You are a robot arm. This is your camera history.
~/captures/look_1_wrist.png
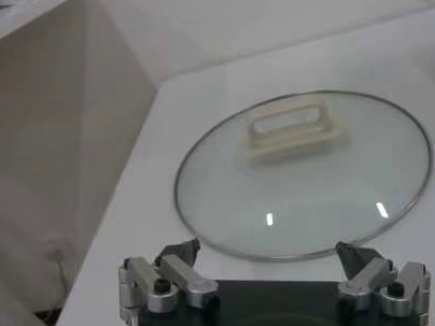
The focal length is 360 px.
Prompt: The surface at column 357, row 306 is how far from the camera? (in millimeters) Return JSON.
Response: {"answer_mm": 136}

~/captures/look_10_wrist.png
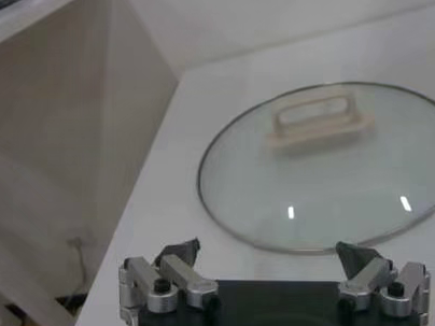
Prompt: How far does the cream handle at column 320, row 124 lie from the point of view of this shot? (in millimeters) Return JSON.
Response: {"answer_mm": 363}

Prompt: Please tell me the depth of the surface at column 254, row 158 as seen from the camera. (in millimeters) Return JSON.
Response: {"answer_mm": 405}

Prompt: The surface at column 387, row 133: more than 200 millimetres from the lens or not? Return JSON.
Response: {"answer": true}

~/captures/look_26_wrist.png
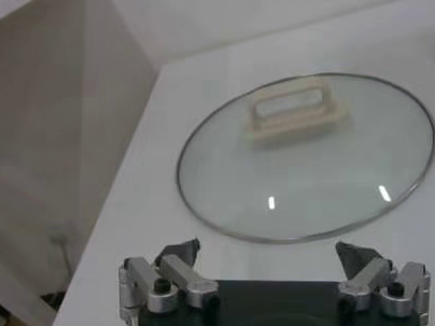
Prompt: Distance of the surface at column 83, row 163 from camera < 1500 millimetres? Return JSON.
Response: {"answer": true}

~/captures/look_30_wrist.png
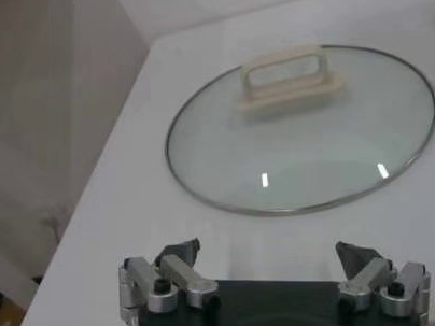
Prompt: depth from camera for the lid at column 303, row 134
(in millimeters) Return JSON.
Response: {"answer_mm": 342}

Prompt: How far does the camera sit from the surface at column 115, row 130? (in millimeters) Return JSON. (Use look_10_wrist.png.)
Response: {"answer_mm": 836}

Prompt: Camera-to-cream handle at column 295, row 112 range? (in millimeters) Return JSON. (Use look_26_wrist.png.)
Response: {"answer_mm": 374}

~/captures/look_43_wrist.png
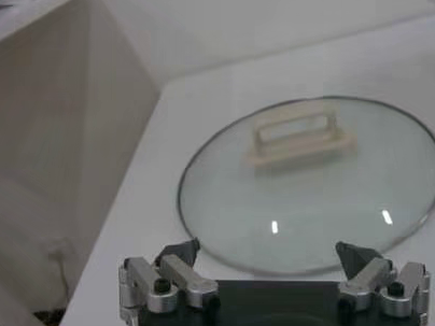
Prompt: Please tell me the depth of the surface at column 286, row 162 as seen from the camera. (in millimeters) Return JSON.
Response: {"answer_mm": 392}

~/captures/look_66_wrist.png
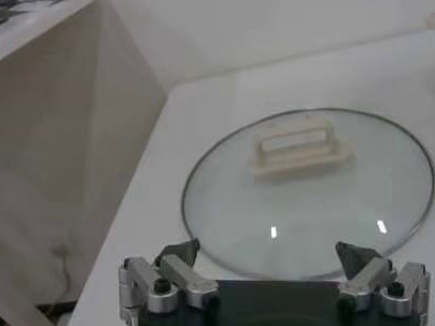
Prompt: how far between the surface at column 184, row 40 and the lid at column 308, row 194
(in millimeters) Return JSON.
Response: {"answer_mm": 438}

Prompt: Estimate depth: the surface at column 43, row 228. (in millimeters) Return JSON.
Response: {"answer_mm": 1045}

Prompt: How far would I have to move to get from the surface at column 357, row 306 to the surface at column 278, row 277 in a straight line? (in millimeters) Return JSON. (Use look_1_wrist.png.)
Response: {"answer_mm": 152}

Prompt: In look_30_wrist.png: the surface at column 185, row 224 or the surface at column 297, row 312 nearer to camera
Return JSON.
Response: {"answer": "surface at column 297, row 312"}

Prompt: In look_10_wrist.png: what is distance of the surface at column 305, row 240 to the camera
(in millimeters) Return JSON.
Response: {"answer_mm": 296}

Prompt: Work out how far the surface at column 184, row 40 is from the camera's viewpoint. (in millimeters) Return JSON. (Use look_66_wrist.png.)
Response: {"answer_mm": 682}

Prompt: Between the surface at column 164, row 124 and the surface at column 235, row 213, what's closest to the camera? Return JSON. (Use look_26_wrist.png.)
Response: {"answer": "surface at column 235, row 213"}

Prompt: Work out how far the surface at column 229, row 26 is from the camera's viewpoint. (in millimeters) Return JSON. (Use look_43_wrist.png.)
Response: {"answer_mm": 644}

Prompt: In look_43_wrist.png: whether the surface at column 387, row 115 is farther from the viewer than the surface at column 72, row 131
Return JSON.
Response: {"answer": false}

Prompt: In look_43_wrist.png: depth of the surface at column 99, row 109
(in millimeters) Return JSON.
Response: {"answer_mm": 774}

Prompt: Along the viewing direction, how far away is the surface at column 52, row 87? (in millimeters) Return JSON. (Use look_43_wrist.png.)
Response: {"answer_mm": 751}

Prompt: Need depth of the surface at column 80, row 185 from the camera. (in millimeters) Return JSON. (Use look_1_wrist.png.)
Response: {"answer_mm": 918}

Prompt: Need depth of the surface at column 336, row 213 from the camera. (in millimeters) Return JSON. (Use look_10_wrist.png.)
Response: {"answer_mm": 305}

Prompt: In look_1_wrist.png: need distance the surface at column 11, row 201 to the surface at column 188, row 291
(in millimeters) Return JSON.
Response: {"answer_mm": 968}

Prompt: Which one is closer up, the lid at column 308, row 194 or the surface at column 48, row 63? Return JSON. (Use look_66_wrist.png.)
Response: {"answer": "lid at column 308, row 194"}

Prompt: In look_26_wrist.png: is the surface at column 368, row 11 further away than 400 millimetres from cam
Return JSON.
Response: {"answer": true}

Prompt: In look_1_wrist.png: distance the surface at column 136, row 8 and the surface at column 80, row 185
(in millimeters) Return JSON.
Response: {"answer_mm": 467}

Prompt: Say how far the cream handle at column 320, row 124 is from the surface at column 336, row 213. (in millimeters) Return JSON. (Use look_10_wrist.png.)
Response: {"answer_mm": 103}

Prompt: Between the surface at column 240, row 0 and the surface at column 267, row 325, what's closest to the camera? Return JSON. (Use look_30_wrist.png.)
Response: {"answer": "surface at column 267, row 325"}

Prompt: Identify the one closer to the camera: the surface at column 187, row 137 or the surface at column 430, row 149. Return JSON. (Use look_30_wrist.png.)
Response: {"answer": "surface at column 430, row 149"}

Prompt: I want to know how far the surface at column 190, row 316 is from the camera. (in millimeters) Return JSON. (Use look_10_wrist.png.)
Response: {"answer_mm": 136}

